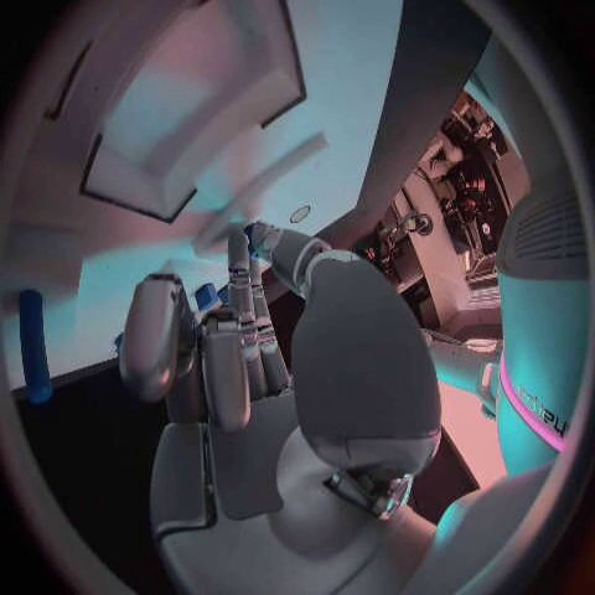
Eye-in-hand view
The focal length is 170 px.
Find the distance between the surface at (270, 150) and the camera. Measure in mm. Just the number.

77

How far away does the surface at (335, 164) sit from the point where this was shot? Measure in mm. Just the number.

116

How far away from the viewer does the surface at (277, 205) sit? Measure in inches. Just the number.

4.7

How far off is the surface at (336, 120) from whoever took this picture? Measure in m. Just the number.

0.078

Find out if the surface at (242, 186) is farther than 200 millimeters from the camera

nope

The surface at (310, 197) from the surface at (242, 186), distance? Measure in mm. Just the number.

70

